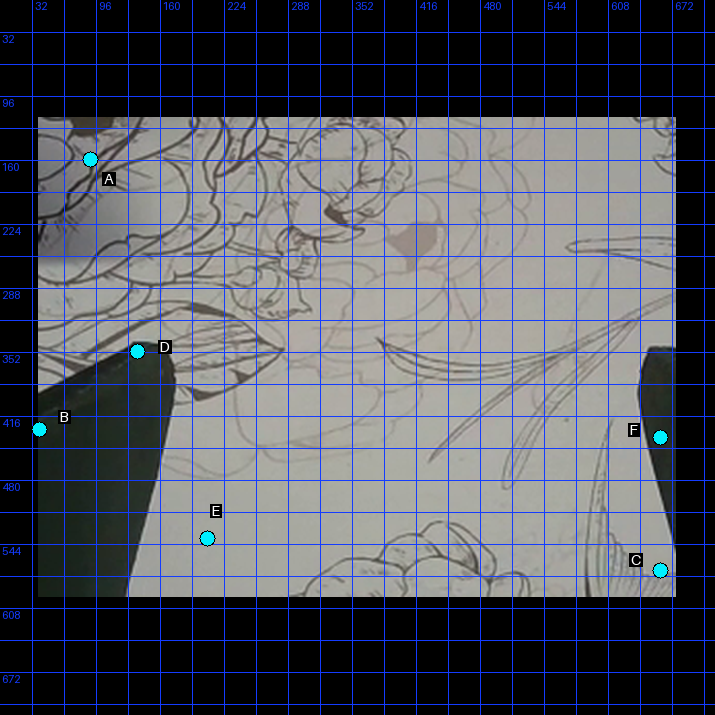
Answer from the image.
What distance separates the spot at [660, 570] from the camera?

31.8cm

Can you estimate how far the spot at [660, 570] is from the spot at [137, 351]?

25.0cm

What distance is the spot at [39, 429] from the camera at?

10.5cm

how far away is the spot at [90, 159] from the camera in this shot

15.5cm

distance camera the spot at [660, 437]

13.9cm

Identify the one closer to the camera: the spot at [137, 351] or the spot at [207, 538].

the spot at [137, 351]

